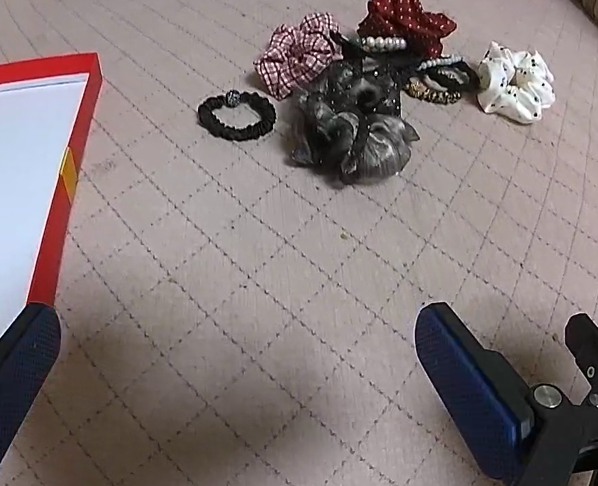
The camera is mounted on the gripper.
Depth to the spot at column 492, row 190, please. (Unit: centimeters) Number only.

29.8

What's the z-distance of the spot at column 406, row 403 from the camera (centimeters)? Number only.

20.9

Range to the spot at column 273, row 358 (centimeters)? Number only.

21.5

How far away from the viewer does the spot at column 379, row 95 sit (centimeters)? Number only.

27.7

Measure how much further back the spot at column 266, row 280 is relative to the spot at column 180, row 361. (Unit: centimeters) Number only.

3.3

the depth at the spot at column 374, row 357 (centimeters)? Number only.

22.1

